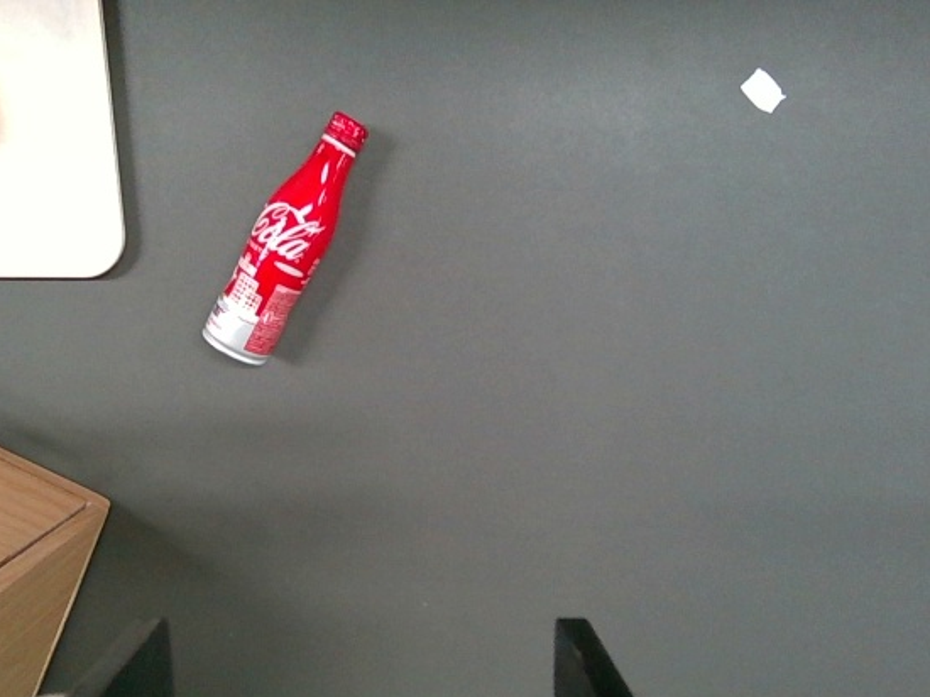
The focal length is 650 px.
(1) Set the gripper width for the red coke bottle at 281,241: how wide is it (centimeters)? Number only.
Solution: 5.1
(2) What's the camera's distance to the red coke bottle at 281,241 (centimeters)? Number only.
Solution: 44.8
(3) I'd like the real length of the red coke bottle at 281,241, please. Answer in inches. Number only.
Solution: 7.3
